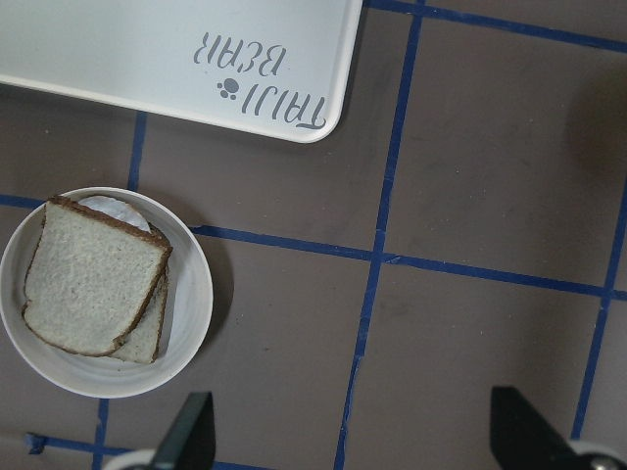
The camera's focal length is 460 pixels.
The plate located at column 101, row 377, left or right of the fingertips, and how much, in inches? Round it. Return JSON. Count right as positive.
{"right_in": -9}

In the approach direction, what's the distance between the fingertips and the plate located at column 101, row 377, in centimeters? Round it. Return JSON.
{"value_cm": 27}

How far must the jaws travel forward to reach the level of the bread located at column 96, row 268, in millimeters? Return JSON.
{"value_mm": 240}

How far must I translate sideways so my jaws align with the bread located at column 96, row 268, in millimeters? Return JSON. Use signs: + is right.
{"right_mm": -205}

